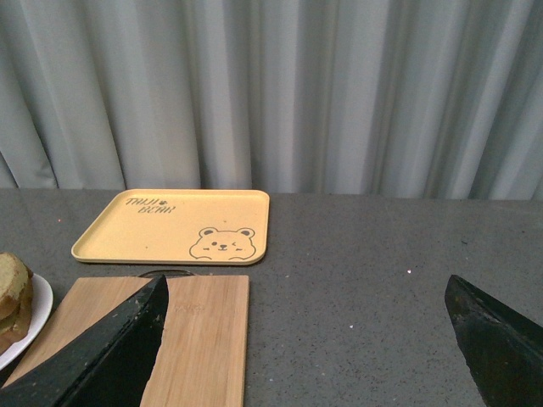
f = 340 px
Pixel (423, 31) is at a depth of 58.3 centimeters.
Of pixel (16, 291) and pixel (162, 324), the more remote from the camera is pixel (16, 291).
Checking pixel (303, 222) against pixel (155, 381), the one with less depth is pixel (155, 381).
Of the pair pixel (83, 340) and pixel (18, 138), the one farther out is pixel (18, 138).
Measured in 3D, the distance from pixel (83, 340) to pixel (155, 381) is 31.7 centimeters.
The vector from pixel (423, 31) to pixel (162, 324) has a length of 66.4 centimeters.
